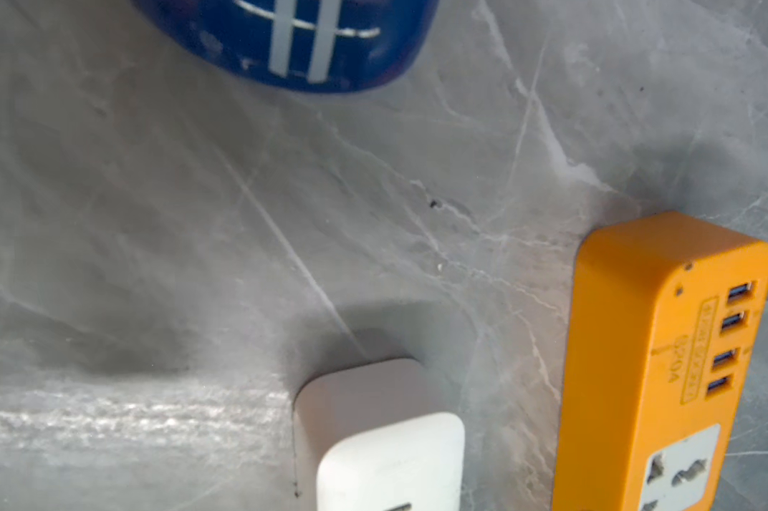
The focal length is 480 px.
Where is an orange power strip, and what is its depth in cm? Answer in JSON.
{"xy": [673, 278], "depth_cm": 13.0}
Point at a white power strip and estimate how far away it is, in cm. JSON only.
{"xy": [377, 439], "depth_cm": 11.5}
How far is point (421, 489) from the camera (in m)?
0.125
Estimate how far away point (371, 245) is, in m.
0.126
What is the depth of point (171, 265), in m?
0.108
